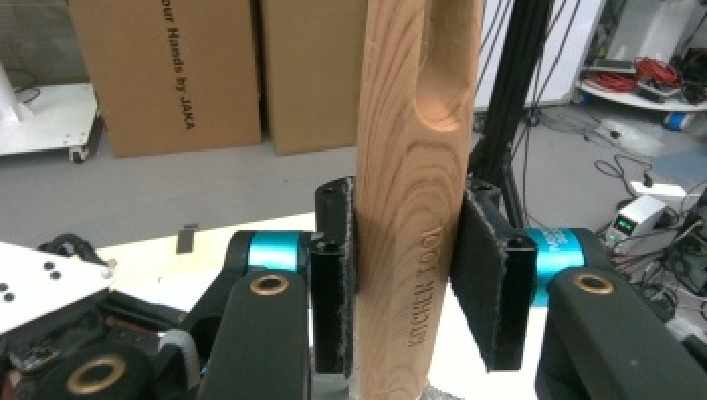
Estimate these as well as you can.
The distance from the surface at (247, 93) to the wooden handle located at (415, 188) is 1.86 m.
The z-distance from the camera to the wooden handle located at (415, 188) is 0.09 m.
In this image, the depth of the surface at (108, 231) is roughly 1.51 m.
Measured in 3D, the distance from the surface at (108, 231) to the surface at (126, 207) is 0.13 m.
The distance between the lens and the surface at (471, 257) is 0.09 m.
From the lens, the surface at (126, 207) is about 1.62 m away.
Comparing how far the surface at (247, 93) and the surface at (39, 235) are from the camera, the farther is the surface at (247, 93).
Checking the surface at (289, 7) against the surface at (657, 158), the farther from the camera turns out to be the surface at (657, 158).
